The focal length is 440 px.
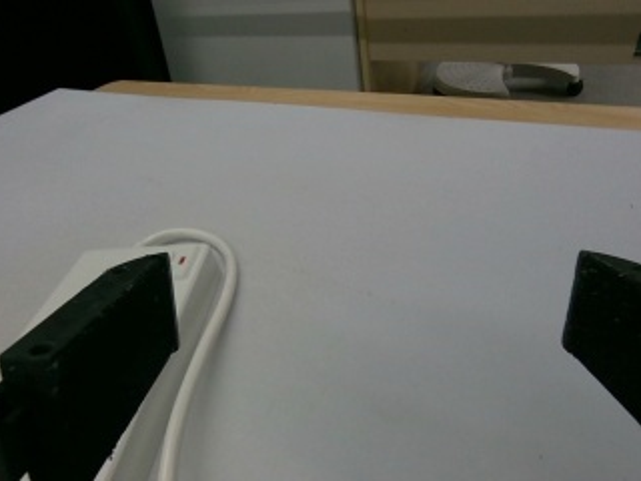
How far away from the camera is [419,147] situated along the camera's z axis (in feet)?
1.217

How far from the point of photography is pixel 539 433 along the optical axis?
0.569ft

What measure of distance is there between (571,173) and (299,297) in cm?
21.8

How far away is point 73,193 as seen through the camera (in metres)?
0.396

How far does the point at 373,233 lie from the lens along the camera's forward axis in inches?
11.38

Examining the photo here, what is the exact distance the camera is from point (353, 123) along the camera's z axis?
42.6 cm

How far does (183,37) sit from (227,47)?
0.196 m

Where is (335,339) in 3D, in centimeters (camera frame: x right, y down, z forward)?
(0.8, 5.1, 22.6)

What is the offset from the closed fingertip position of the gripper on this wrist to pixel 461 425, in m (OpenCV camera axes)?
(0.048, 0.072, 0.069)

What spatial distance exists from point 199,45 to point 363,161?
5.048ft

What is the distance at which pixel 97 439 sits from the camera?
0.068 m

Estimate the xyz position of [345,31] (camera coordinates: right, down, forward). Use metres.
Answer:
(0.083, -0.683, 1.412)

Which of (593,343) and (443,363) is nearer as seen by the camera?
(593,343)

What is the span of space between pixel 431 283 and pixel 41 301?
24.7 cm

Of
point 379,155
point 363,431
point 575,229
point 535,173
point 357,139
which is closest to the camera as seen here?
point 363,431

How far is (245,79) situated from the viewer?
5.470 feet

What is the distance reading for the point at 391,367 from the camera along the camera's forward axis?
208 mm

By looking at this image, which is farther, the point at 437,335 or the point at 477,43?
the point at 477,43

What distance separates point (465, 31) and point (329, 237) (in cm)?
126.4

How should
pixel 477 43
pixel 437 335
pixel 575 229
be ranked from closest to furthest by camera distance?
pixel 437 335, pixel 575 229, pixel 477 43

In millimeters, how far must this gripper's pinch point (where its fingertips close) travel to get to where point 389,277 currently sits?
146

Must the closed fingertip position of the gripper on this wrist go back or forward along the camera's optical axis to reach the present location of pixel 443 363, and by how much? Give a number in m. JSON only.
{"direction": "forward", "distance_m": 0.093}

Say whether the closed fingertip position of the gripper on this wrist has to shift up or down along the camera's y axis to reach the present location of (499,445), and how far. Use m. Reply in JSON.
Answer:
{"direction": "down", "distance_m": 0.077}

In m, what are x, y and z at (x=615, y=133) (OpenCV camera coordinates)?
(0.240, -0.087, 0.345)

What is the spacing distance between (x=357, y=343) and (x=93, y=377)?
16.7 centimetres

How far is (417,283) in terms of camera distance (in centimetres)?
24.8

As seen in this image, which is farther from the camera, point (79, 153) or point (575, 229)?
point (79, 153)
